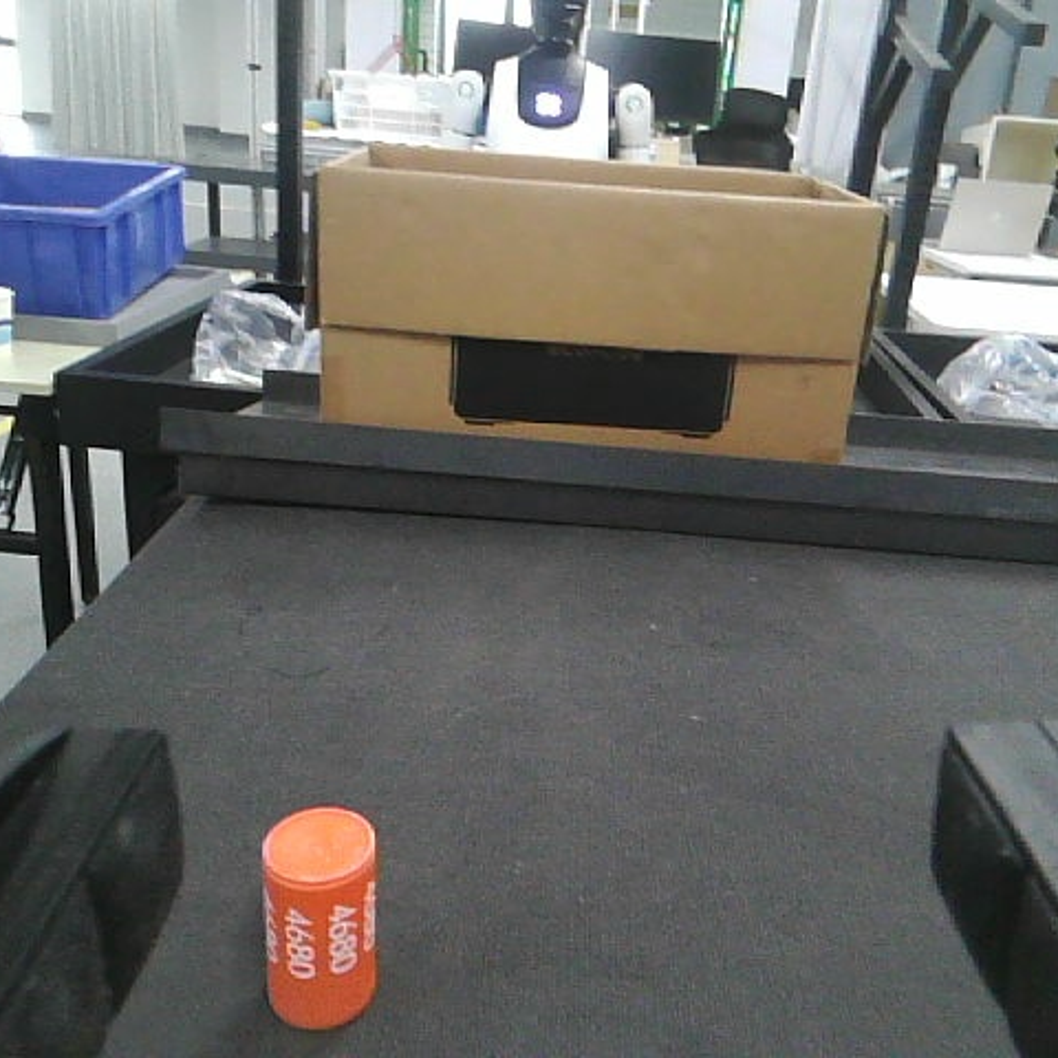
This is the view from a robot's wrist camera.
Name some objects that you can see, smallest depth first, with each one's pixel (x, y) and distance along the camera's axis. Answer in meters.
- orange cylindrical bottle: [318, 862], 0.439 m
- brown cardboard box: [419, 247], 0.877 m
- clear plastic bag: [241, 336], 1.407 m

